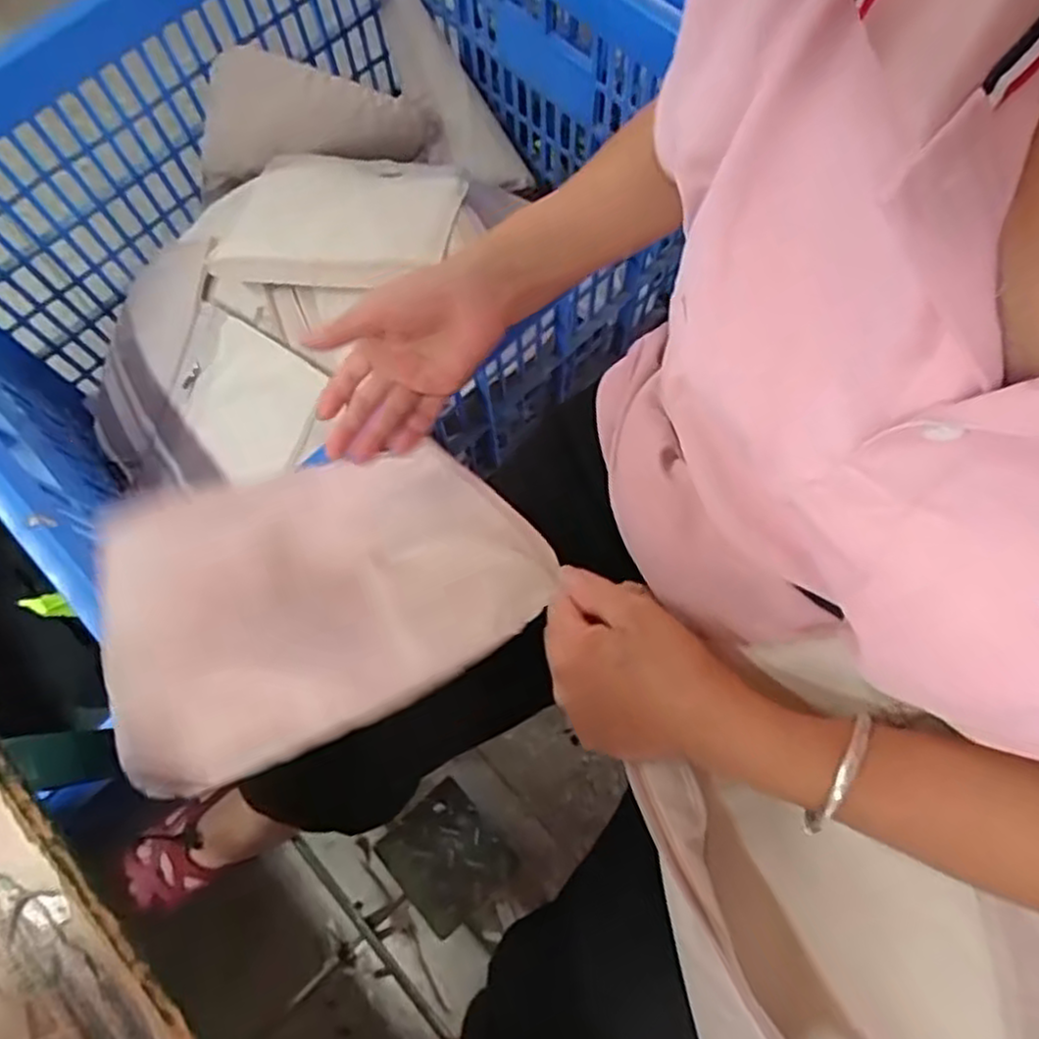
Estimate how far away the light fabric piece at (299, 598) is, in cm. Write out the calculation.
Opposite edges: (102, 658), (558, 571)
Real size ≈ 31.6 cm
Size in pixels = √((558 - 102)² + (658 - 571)²) = 464 px
Focal length ≈ 740 px
Depth = focal length · real size / size in pixels = 740 · 31.6 / 464 = 50.4 cm
